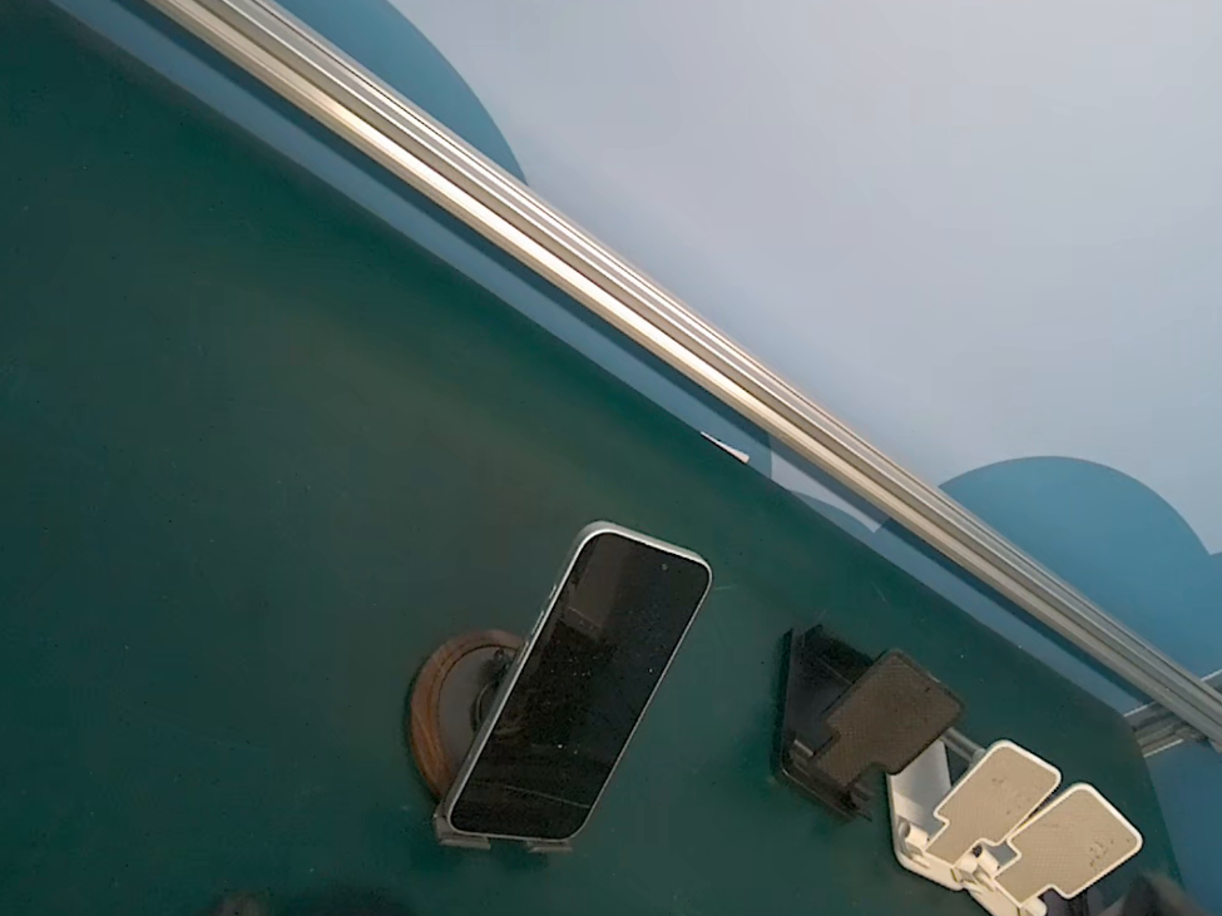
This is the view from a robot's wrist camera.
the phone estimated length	142 mm
